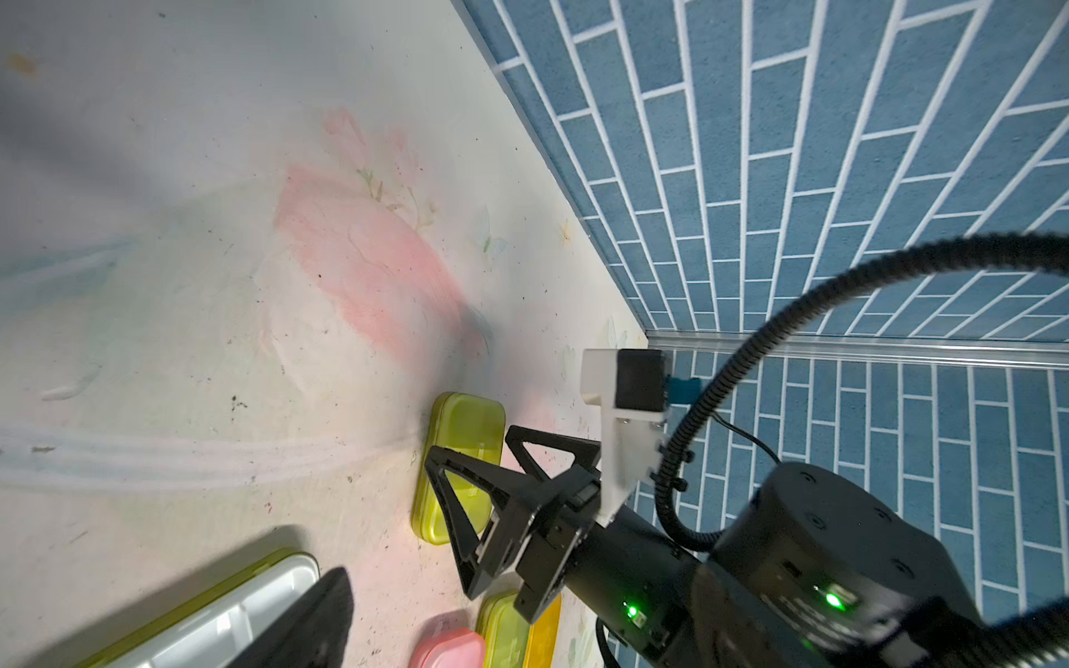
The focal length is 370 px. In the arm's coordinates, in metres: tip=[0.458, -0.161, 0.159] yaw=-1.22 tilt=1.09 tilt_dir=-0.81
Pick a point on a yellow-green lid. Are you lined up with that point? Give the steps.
Yellow-green lid: at (465, 427)
Going straight down, the gripper lands at: (240, 462)
Error right in the picture ≈ 0.129 m
Error up in the picture ≈ -0.015 m, ignoring height (the point only appears above the landing spot because of the viewpoint)
Picture right, in the arm's axes = (cos(yaw), sin(yaw)) = (cos(-1.22), sin(-1.22)) = (0.344, -0.939)
Picture up, in the arm's axes = (-sin(yaw), cos(yaw)) = (0.939, 0.344)
Move = error right × picture right + error up × picture up = 0.129 × (0.344, -0.939) + (-0.015) × (0.939, 0.344) = (0.030, -0.126) m
Goal = tip + move = (0.458, -0.161) + (0.030, -0.126) = (0.488, -0.287) m
Distance to move = √(0.030² + (-0.126)²) = 0.130 m
Lined up (within 0.02 m)? 0.130 ≥ 0.02, so no
